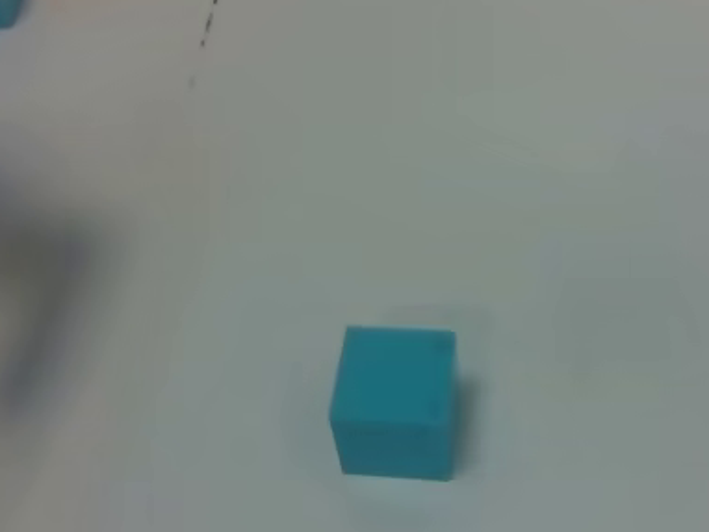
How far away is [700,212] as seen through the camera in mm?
485

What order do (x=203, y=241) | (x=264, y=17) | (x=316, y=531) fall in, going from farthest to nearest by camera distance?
1. (x=264, y=17)
2. (x=203, y=241)
3. (x=316, y=531)

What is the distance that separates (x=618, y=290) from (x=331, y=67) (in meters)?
0.195

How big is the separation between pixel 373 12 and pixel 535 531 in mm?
312

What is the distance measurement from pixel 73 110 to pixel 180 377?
0.177m

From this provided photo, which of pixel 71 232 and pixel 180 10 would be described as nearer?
pixel 71 232

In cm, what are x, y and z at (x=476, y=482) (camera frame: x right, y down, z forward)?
(4.4, 7.8, 40.3)

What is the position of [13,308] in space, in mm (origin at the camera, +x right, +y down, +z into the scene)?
(-139, 18, 476)

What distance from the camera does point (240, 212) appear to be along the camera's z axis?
505 mm

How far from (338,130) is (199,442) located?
17.9 centimetres

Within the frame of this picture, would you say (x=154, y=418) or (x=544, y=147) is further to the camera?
(x=544, y=147)

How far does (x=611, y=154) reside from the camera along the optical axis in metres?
0.513

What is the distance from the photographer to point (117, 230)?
50.3 cm

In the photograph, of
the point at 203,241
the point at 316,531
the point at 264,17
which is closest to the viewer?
the point at 316,531

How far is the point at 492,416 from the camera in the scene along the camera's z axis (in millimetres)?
422

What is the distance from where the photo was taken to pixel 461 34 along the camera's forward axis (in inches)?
22.84

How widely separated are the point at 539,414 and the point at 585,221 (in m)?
0.105

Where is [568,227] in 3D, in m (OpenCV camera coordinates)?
(0.092, -0.017, 0.485)

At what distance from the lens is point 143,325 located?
0.465 m

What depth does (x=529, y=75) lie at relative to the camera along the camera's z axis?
55.5 cm

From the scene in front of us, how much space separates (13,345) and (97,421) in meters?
0.055

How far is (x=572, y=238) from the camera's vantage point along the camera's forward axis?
481 mm
